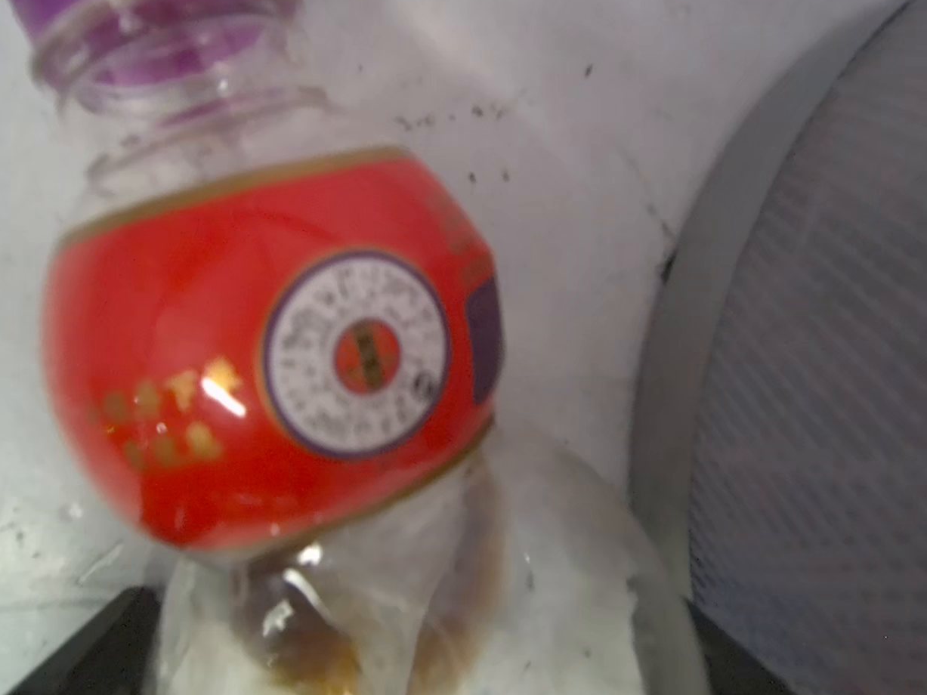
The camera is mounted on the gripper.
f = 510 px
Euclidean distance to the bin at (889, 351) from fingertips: 89 mm
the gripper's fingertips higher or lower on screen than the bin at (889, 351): lower
